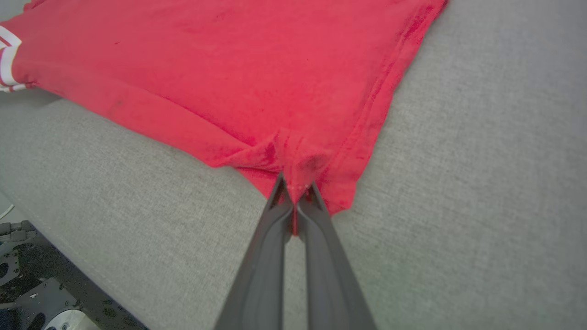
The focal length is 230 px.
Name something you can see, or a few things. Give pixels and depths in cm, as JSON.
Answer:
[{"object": "garment", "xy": [257, 68], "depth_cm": 17.6}]

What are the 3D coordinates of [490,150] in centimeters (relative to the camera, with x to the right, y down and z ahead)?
(13.1, -0.7, 14.3)

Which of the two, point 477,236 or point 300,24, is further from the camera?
point 300,24

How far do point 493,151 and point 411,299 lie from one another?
0.357 ft

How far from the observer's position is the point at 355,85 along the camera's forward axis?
0.531ft

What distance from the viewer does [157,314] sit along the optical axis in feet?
0.455

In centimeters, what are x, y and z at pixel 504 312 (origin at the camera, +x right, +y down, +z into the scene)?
(11.6, 8.2, 11.3)

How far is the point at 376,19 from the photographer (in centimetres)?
18.4

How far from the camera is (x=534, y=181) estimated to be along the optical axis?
5.28 inches

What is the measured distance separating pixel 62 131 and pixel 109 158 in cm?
6.2

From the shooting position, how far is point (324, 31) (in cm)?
18.3

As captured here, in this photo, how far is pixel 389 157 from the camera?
145 millimetres

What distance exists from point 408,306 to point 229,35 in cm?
23.4

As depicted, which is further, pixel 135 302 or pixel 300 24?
pixel 300 24

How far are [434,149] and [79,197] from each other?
10.25 inches

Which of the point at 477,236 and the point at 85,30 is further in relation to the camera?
the point at 85,30

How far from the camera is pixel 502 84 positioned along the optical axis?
0.162m

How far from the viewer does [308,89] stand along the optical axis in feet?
0.542
